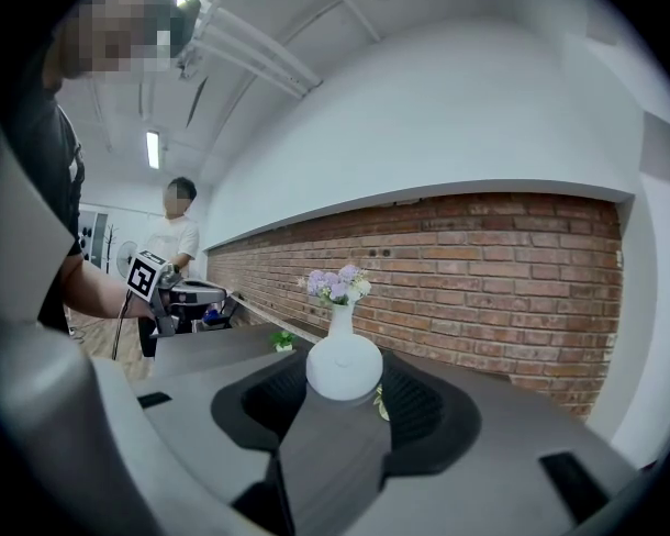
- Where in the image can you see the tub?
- I can't see the tub here.
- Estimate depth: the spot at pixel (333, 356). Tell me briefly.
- Roughly 3.7 inches from the viewpoint.
